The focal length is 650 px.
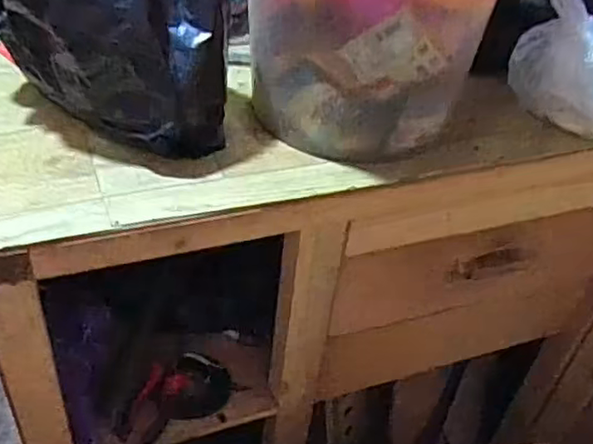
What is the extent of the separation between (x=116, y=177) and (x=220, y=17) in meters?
0.17

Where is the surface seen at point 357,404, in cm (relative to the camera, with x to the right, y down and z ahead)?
(8.9, 27.0, 96.0)

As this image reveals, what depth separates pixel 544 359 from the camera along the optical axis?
1.04 m

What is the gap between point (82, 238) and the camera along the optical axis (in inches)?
20.92

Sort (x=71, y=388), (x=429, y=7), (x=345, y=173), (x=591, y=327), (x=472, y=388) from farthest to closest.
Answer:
(x=472, y=388), (x=591, y=327), (x=71, y=388), (x=345, y=173), (x=429, y=7)

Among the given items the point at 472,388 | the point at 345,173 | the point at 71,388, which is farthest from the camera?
the point at 472,388

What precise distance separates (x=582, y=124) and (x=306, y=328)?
347mm

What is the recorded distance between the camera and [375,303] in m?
0.75

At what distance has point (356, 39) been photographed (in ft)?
1.82

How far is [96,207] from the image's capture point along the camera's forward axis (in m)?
0.55

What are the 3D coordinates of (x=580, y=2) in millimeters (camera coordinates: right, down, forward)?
(266, -205, 628)

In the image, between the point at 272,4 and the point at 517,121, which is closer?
the point at 272,4

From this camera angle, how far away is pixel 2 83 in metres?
0.69

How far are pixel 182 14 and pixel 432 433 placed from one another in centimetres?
76.2

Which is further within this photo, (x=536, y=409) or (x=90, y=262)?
(x=536, y=409)

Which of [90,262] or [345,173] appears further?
[345,173]

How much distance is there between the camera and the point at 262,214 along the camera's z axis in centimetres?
58.3

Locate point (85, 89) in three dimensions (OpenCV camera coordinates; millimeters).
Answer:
(-187, -118, 575)

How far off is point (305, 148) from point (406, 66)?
0.13m

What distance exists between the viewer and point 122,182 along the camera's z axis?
584 millimetres

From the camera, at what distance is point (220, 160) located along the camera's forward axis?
2.031 ft

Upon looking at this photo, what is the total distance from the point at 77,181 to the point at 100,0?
15.7 cm

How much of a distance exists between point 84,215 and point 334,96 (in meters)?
0.24
